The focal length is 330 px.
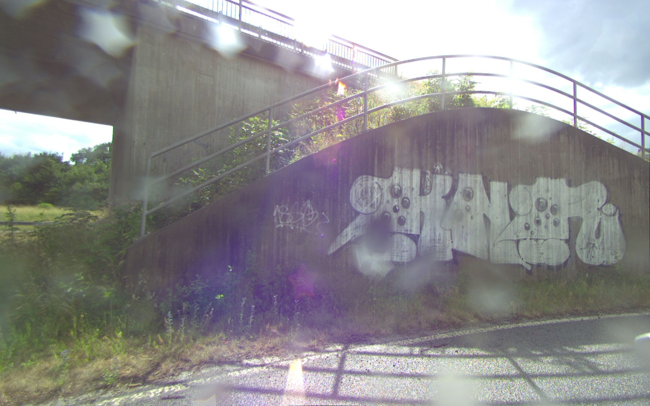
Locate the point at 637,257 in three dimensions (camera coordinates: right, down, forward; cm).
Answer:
(732, 120, 788)

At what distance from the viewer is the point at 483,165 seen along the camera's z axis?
286 inches

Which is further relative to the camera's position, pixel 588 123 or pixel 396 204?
pixel 588 123

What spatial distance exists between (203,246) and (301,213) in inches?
66.7

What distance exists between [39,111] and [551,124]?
1917 centimetres

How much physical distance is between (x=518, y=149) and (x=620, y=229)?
3.19m

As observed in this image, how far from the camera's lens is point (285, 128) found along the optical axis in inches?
339

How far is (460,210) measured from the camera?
7.12 m

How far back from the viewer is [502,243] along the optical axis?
731 cm

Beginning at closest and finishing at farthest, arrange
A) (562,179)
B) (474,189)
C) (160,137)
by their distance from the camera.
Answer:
(474,189)
(562,179)
(160,137)

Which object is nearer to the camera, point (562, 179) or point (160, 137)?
point (562, 179)

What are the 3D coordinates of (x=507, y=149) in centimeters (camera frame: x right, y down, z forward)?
(404, -121, 746)

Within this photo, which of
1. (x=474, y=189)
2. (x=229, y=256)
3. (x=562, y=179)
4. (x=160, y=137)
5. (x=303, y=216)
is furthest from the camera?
(x=160, y=137)

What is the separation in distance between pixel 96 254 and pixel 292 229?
303cm

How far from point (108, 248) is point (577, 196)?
381 inches

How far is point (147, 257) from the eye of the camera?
485cm

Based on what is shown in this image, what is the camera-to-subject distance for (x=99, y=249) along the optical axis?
5281 mm

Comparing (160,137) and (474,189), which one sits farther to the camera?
(160,137)

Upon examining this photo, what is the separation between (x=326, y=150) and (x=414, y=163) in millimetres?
1959

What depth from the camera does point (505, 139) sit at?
752 centimetres

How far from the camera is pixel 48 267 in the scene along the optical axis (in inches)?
204

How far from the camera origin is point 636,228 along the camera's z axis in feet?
26.1

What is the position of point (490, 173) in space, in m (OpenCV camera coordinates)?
(3.58, -0.67, 7.35)
